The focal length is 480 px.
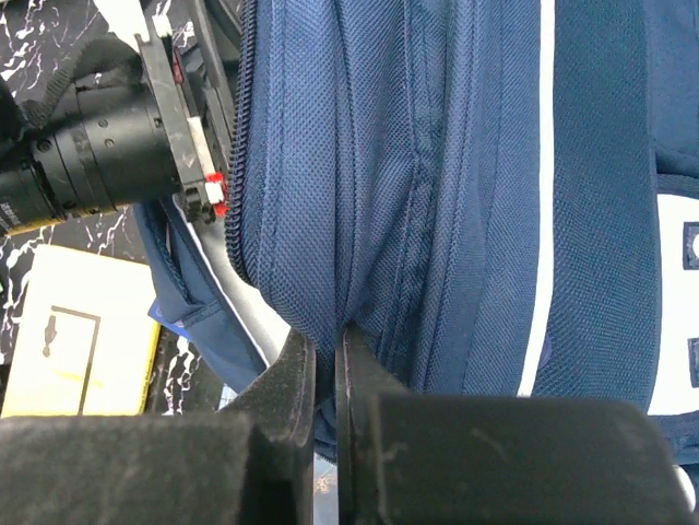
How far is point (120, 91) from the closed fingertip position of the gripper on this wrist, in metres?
0.156

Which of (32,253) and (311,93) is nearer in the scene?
(311,93)

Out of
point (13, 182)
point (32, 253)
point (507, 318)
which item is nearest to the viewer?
point (507, 318)

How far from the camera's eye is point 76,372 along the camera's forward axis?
437 mm

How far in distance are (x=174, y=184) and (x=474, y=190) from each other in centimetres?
15.7

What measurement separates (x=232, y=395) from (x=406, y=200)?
33.7cm

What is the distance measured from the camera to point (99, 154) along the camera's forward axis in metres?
0.210

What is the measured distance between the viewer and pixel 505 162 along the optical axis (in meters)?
0.144

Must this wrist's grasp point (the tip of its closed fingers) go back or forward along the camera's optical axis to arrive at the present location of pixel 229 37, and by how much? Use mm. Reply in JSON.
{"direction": "forward", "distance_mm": 56}

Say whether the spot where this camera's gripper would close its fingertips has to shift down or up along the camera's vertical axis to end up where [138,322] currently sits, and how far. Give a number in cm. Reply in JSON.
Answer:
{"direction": "down", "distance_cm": 3.4}

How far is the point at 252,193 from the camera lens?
10.8cm

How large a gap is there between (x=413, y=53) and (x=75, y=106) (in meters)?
0.163

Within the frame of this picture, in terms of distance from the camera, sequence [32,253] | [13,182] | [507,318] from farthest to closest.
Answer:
[32,253] → [13,182] → [507,318]

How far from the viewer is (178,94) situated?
21.4 centimetres

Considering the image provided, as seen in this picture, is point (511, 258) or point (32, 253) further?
point (32, 253)

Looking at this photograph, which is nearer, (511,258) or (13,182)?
(511,258)

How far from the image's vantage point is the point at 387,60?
0.123 metres

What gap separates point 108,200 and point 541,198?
0.623 ft

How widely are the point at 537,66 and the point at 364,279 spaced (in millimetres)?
89

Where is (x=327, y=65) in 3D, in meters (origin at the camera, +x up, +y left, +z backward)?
(0.047, 0.005, -0.113)

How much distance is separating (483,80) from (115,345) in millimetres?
412

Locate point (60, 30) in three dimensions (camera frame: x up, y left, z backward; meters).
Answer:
(0.248, 0.309, -0.494)

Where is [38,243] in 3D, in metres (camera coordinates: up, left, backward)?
(0.020, 0.321, -0.476)

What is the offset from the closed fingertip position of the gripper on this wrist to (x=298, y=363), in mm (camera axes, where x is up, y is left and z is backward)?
(-1, 5, 47)

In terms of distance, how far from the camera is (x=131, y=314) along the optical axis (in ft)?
1.415

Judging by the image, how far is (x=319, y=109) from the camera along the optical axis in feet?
0.367

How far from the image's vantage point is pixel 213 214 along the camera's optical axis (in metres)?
0.226
